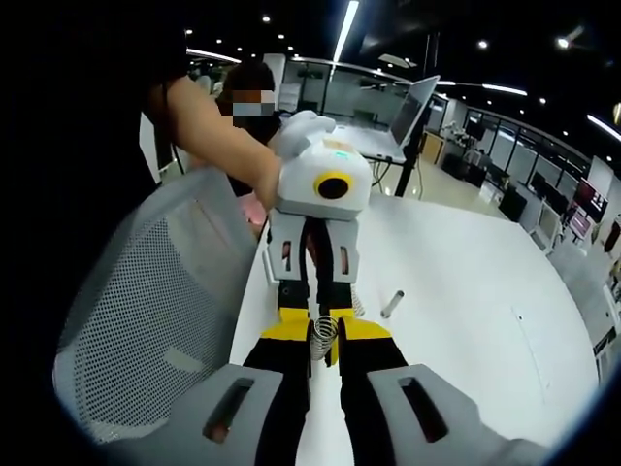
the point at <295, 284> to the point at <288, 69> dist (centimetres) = 608
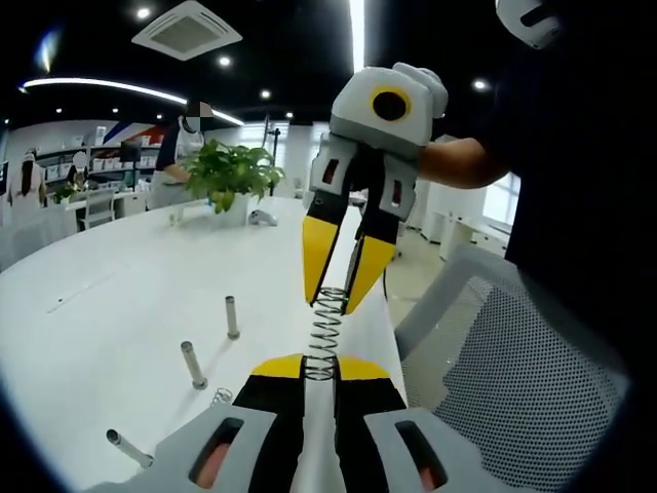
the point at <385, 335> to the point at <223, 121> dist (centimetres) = 602
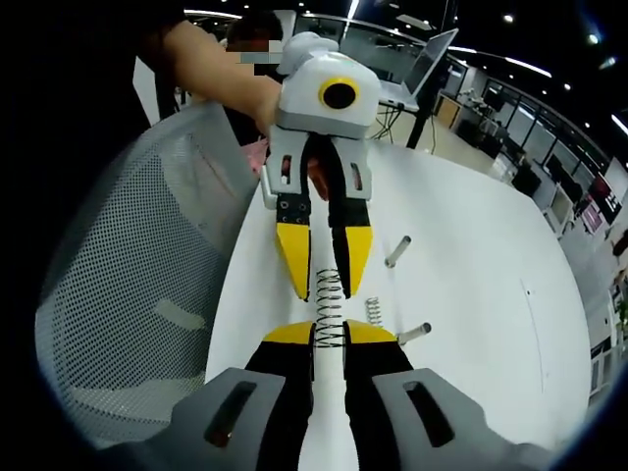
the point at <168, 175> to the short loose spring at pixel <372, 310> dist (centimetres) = 29
